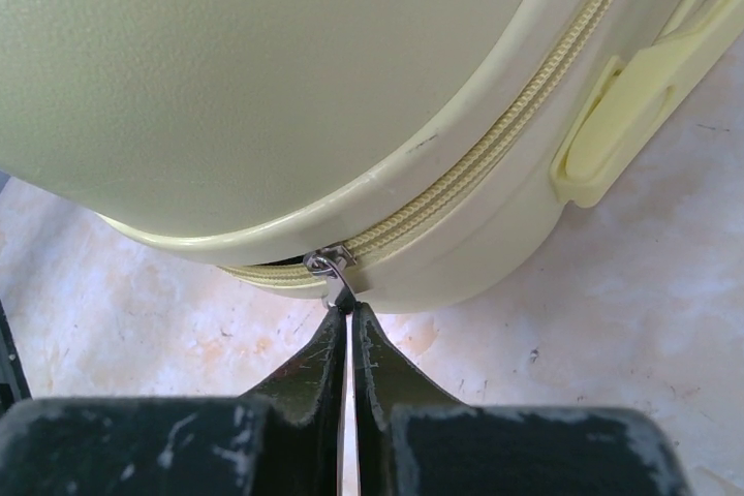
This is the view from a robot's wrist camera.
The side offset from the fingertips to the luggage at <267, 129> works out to 1.6 cm to the left.
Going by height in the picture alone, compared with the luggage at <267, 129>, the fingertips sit lower.
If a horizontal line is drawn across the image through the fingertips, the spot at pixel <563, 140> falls above it.
